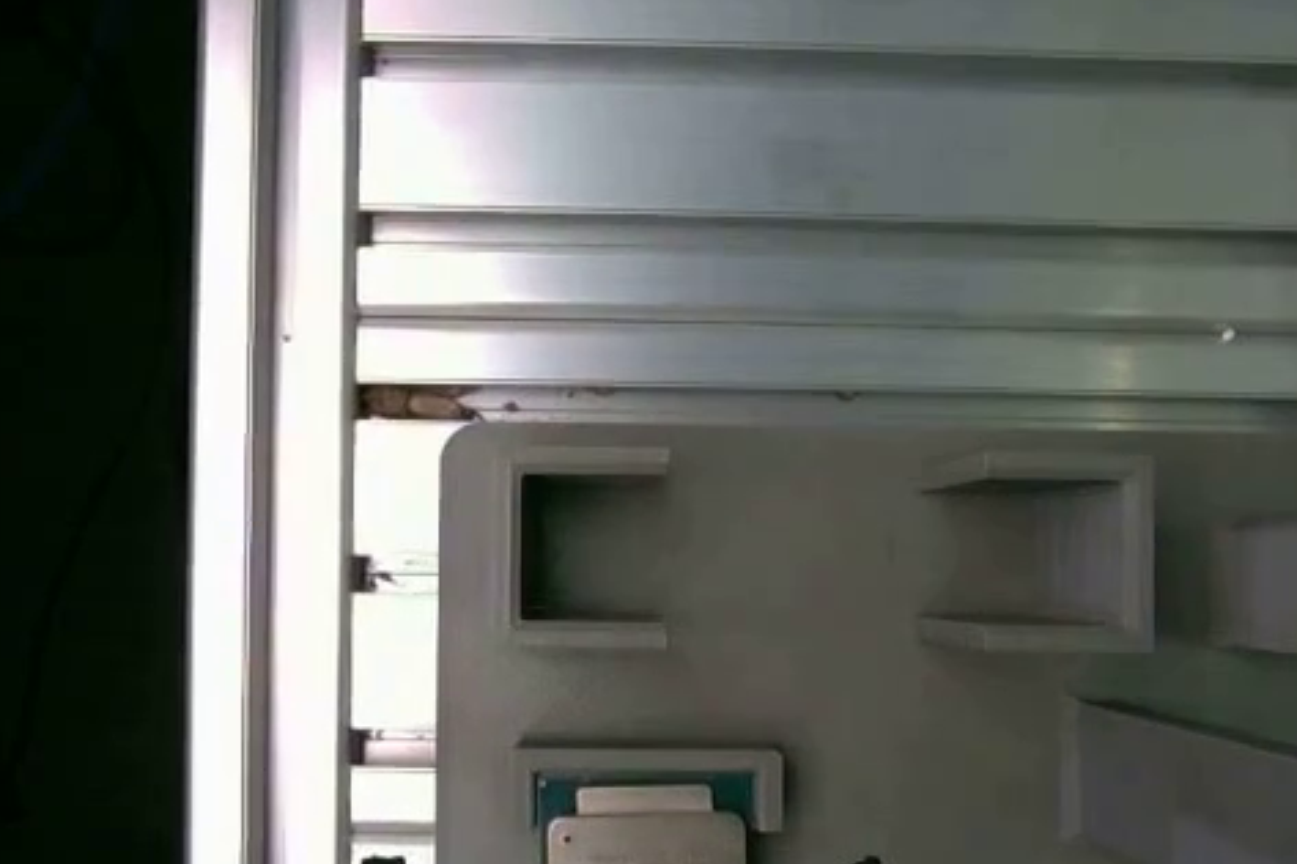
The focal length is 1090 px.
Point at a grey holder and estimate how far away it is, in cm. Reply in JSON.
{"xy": [1048, 574], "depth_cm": 24.0}
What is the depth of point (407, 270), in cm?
25.2
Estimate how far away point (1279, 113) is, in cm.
25.2
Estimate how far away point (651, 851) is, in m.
0.229
